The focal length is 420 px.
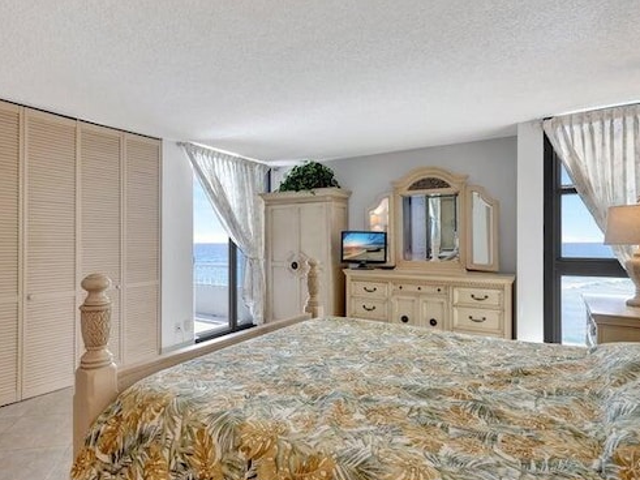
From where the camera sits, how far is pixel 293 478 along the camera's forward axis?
106 centimetres

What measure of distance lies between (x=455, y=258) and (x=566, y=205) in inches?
43.0

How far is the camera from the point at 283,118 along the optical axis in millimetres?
3383

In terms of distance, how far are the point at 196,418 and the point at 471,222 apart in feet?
12.5

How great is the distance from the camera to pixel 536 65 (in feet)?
8.23

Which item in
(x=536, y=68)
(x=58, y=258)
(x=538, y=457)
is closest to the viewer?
(x=538, y=457)

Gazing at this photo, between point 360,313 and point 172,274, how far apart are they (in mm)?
2020

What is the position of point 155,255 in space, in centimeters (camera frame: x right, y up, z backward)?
(-163, -15, -402)

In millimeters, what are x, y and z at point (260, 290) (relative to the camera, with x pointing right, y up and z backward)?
(-765, -629, -5220)

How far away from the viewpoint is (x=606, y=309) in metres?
2.57

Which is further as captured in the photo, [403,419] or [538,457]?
[403,419]

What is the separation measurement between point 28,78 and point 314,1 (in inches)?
75.2

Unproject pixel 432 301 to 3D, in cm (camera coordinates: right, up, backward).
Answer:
(108, -60, -420)

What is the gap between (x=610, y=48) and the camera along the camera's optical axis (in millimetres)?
2336

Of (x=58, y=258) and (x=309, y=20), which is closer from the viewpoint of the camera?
(x=309, y=20)

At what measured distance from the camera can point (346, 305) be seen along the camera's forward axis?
15.8 feet

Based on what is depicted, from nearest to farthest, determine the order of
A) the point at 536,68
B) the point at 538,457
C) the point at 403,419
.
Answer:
the point at 538,457 < the point at 403,419 < the point at 536,68

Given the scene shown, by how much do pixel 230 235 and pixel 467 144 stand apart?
2798mm

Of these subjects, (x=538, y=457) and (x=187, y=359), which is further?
(x=187, y=359)

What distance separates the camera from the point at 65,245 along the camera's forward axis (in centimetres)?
326

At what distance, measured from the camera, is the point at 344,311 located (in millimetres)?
4871

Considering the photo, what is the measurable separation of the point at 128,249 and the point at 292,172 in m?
2.19

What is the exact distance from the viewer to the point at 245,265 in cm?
527
